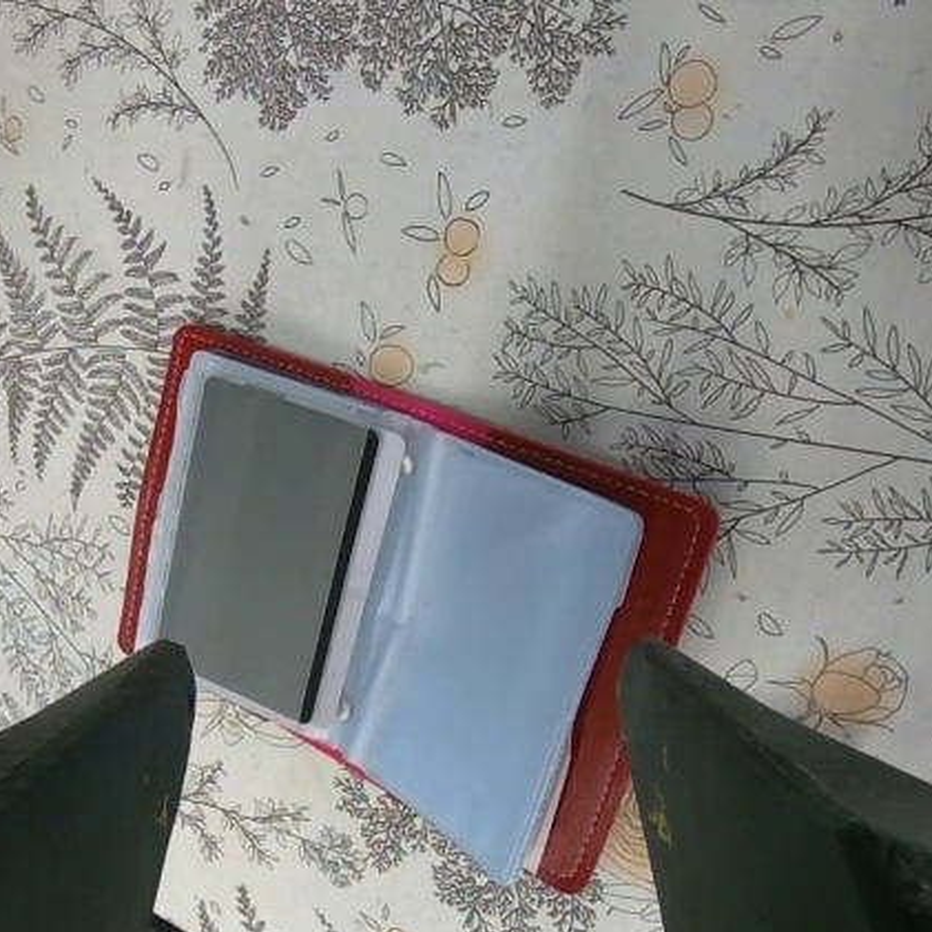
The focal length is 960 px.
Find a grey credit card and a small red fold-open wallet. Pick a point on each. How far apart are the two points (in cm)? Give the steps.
Grey credit card: at (280, 463), depth ≈ 25.4 cm
Small red fold-open wallet: at (410, 574), depth ≈ 24.6 cm
Offset in the image plane ≈ 4.5 cm
Depth offset = 25.4 - 24.6 = 0.8 cm
Straight-line distance = √(offset in the image plane² + depth offset²) = √(4.5² + 0.8²) = 4.6 cm
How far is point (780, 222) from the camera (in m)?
0.199
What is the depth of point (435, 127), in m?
0.232
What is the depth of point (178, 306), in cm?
27.8
